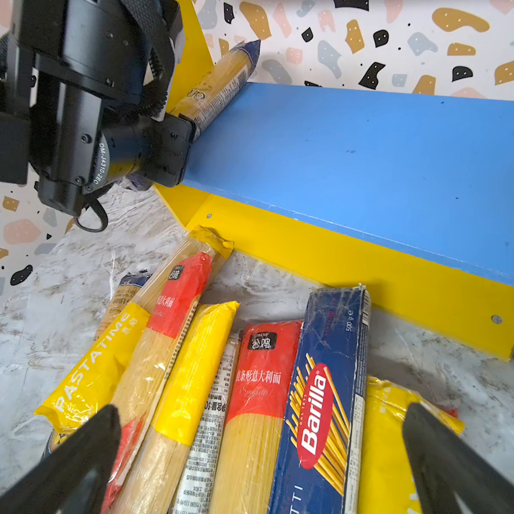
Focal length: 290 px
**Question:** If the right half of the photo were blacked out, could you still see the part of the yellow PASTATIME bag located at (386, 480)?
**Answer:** no

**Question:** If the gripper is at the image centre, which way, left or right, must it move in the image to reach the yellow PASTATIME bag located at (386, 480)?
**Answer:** right

